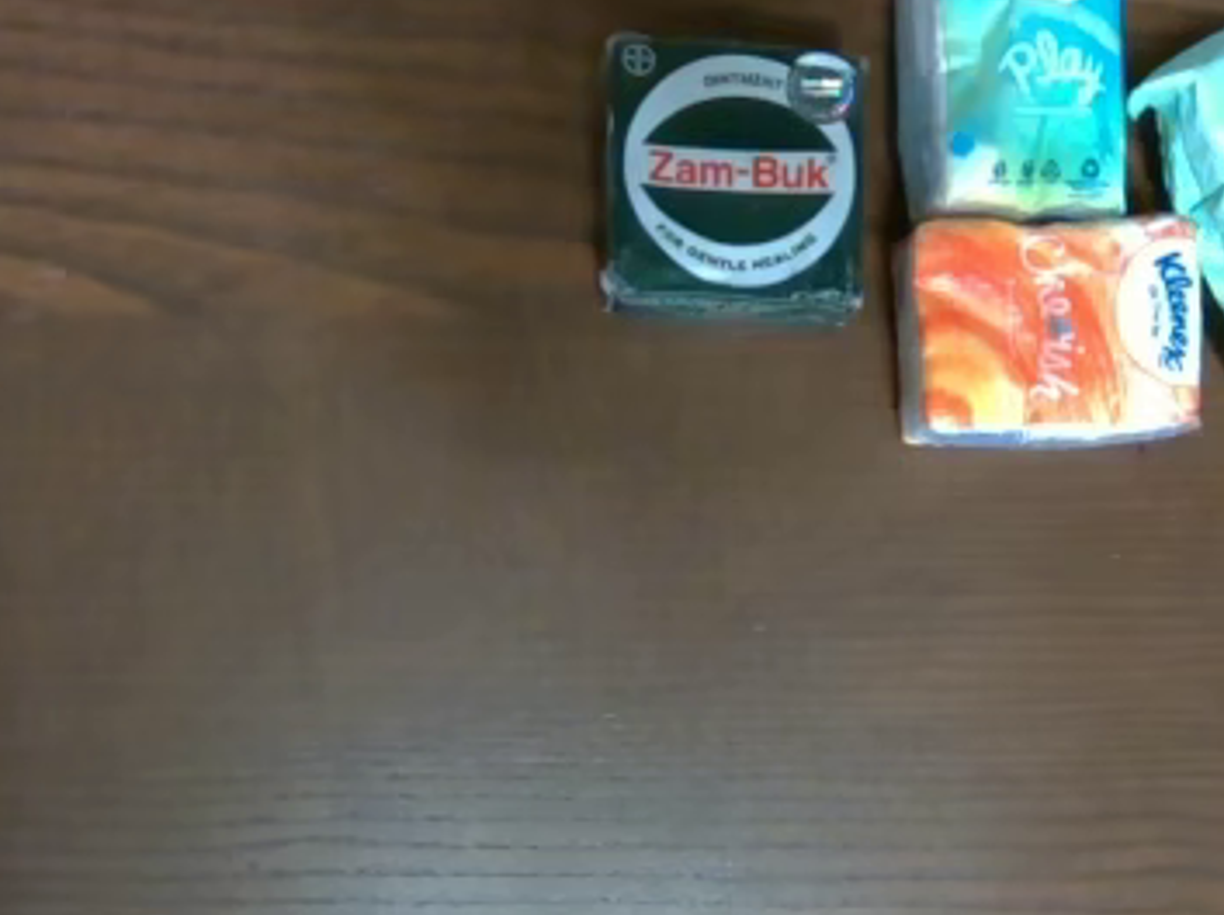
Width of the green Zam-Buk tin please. It's about 0.061m across.
